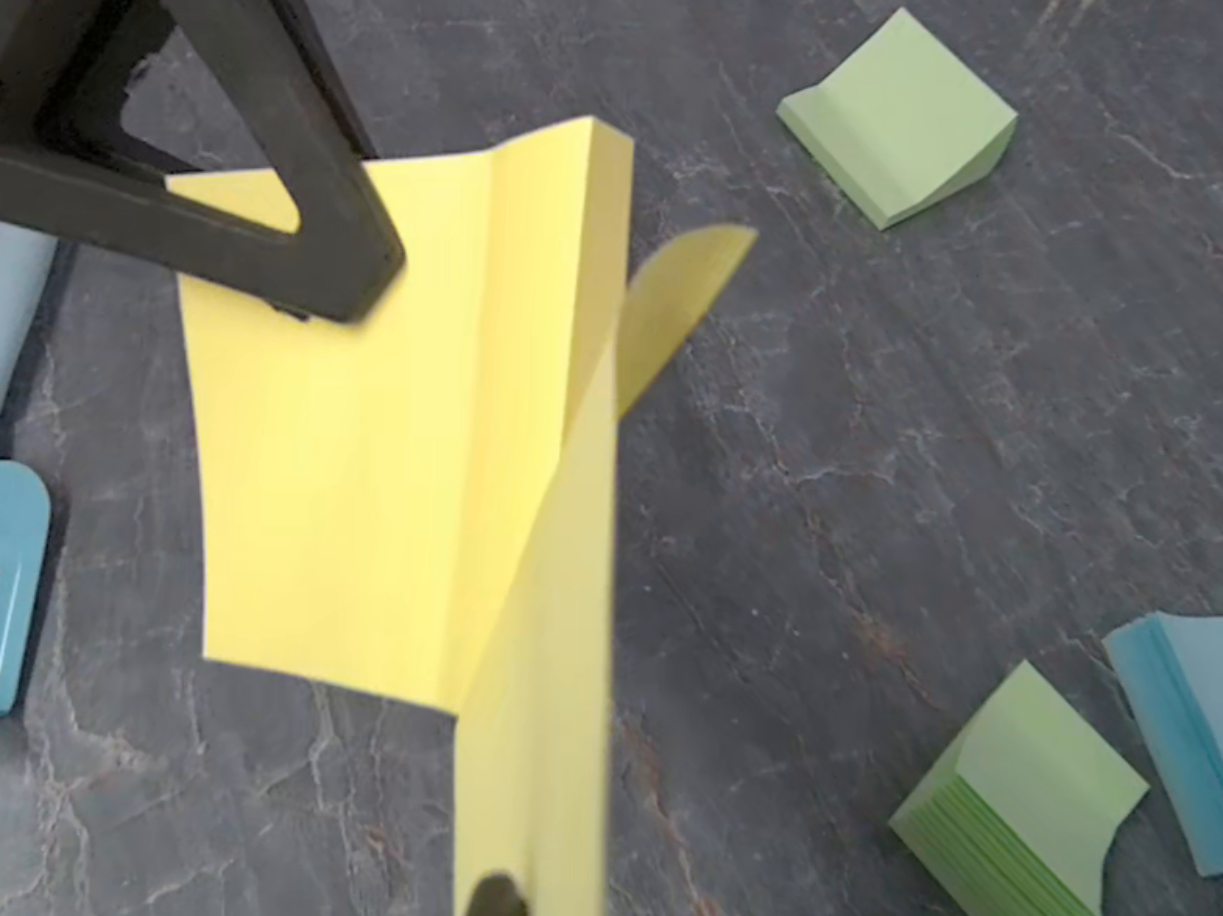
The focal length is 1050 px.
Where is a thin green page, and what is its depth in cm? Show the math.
Position in the image: (899, 123)
Edges: (849, 56), (959, 189)
Size in pixels = sqrt((959 - 849)^2 + (189 - 56)^2) = 173 px
Physical size ≈ 8.0 cm
Depth = focal length * physical size / size in pixels = 1050 * 8.0 / 173 = 48.6 cm
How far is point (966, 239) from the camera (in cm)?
48.6
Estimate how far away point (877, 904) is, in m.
0.331
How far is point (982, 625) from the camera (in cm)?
38.7
